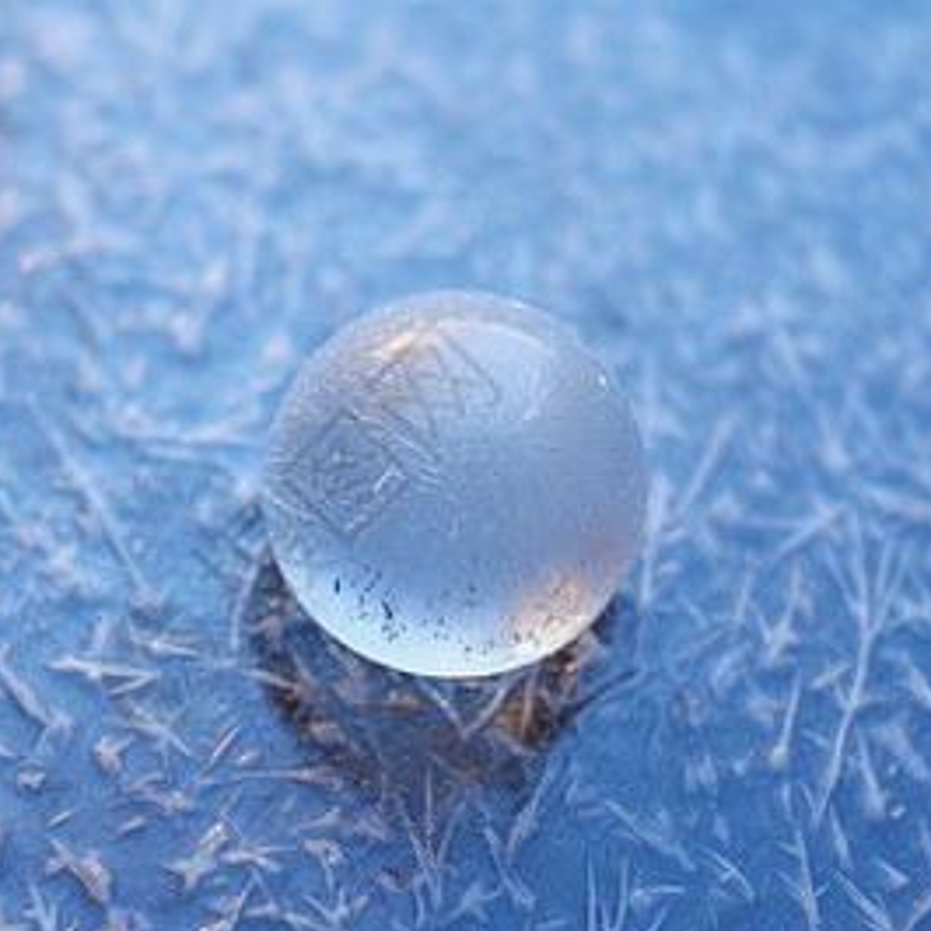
The range from the camera to the frosted glass ball located at 453,484 is 25.6 cm.
To fit around the frosted glass ball located at 453,484, the fingers should spread 4.0 cm.
